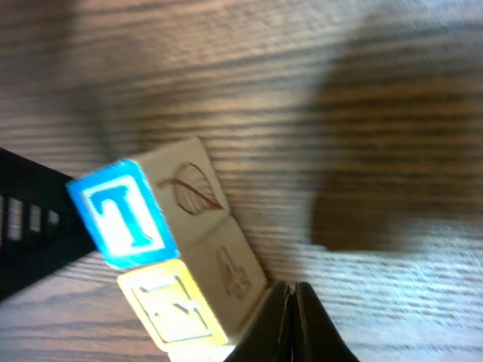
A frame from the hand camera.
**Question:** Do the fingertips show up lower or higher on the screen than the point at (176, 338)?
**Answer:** Higher.

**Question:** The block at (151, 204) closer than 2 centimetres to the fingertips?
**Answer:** No.

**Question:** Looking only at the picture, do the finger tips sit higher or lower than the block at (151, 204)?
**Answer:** Lower.

